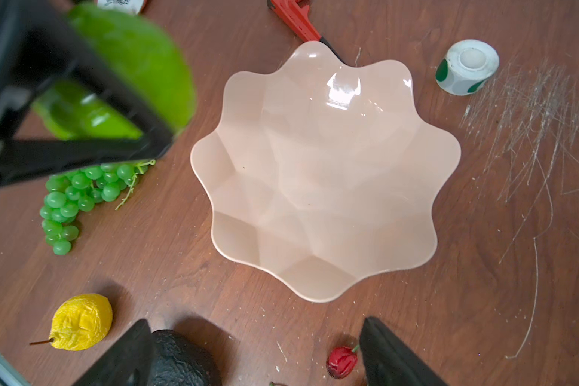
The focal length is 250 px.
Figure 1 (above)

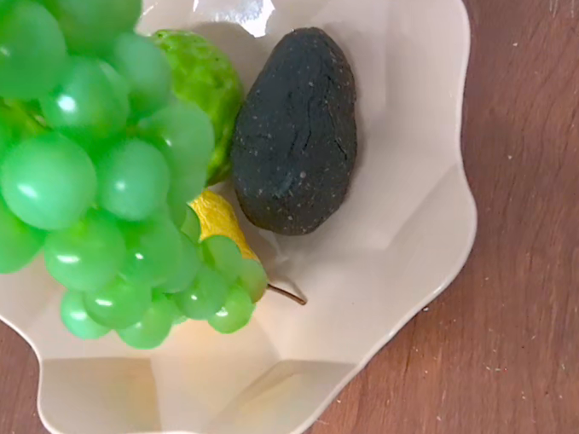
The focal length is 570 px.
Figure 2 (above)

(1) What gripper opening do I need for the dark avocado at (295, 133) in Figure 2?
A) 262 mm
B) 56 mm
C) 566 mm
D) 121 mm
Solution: B)
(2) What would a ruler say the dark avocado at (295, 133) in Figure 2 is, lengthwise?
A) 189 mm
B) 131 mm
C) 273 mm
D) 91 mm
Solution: D)
